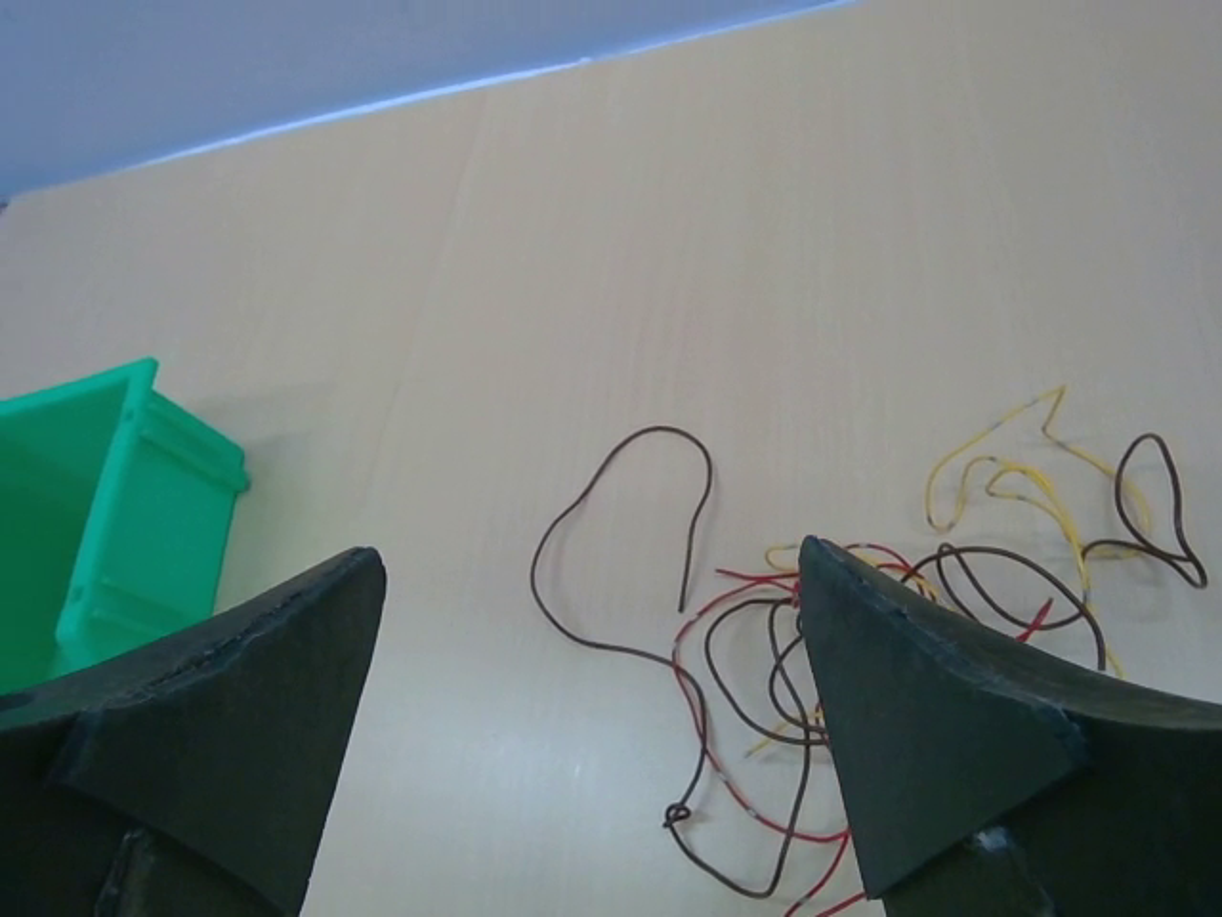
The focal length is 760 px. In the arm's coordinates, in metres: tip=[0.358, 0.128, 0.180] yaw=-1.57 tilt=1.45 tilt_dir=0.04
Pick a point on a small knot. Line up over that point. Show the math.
Small knot: at (676, 812)
Spot straight below the gripper: (741, 738)
Offset right in the image ~ -0.025 m
Offset up in the image ~ -0.024 m
Image right, in the arm's axes = (cos(yaw), sin(yaw)) = (cos(-1.57), sin(-1.57)) = (0.001, -1.000)
Image up, in the arm's axes = (-sin(yaw), cos(yaw)) = (1.000, 0.001)
Move = offset right * image right + offset up * image up = -0.025 * (0.001, -1.000) + (-0.024) * (1.000, 0.001) = (-0.024, 0.025) m
Target = tip + move = (0.358, 0.128) + (-0.024, 0.025) = (0.334, 0.153) m
Length of the move = sqrt((-0.024)**2 + 0.025**2) = 0.035 m
Lined up already (within 0.02 m)? 0.035 >= 0.02, so no
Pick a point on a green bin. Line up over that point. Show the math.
Green bin: at (121, 488)
Spot straight below the gripper: (741, 738)
Offset right in the image ~ -0.250 m
Offset up in the image ~ 0.107 m
Image right, in the arm's axes = (cos(yaw), sin(yaw)) = (cos(-1.57), sin(-1.57)) = (0.001, -1.000)
Image up, in the arm's axes = (-sin(yaw), cos(yaw)) = (1.000, 0.001)
Move = offset right * image right + offset up * image up = -0.250 * (0.001, -1.000) + 0.107 * (1.000, 0.001) = (0.107, 0.250) m
Target = tip + move = (0.358, 0.128) + (0.107, 0.250) = (0.465, 0.378) m
Length of the move = sqrt(0.107**2 + 0.250**2) = 0.272 m
Lined up already (within 0.02 m)? 0.272 >= 0.02, so no
